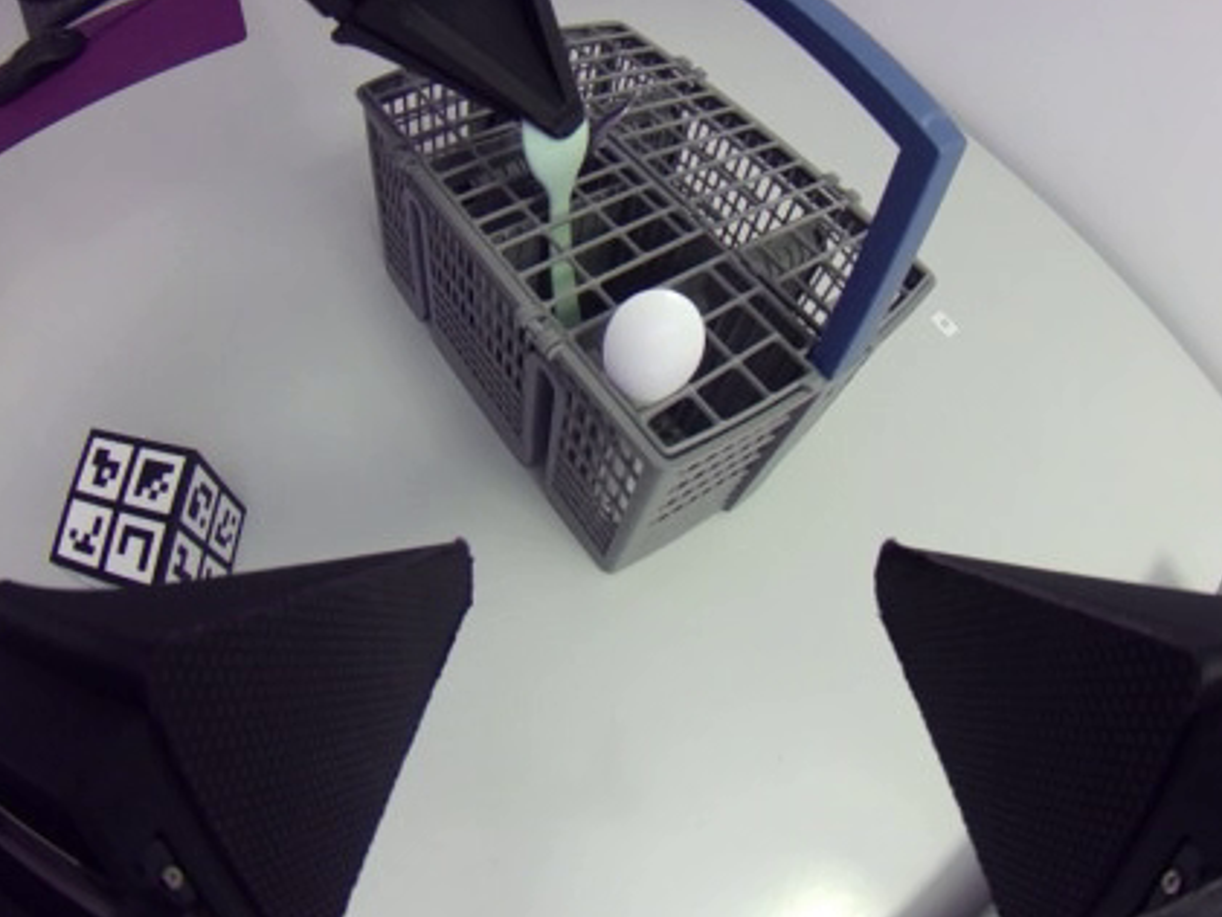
The width across the white round-ended utensil at pixel (654, 340) works out to 1.1 in.
Of the white round-ended utensil at pixel (654, 340) and the pale green utensil at pixel (555, 192), the camera is closer to the white round-ended utensil.
Measured point to point, the white round-ended utensil at pixel (654, 340) and the pale green utensil at pixel (555, 192) are 2.9 in apart.
